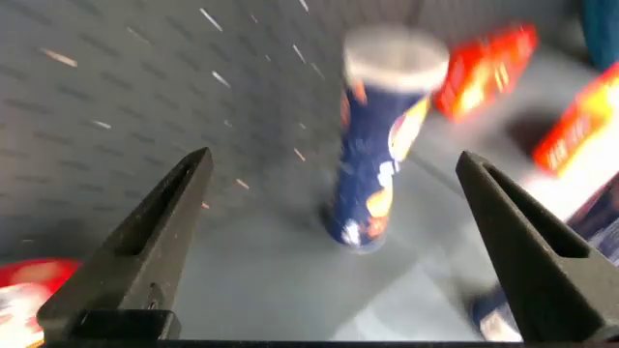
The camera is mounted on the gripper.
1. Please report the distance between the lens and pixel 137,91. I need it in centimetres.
Depth: 22.6 cm.
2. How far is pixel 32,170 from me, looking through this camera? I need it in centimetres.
I'd estimate 21.4 cm.
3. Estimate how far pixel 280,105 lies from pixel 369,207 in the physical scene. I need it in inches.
Estimated: 5.3 in.
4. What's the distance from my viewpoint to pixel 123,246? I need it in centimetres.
Roughly 8.2 cm from the viewpoint.
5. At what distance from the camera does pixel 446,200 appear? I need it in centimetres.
The camera is 41.6 cm from pixel 446,200.
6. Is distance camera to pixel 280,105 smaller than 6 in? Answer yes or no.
no
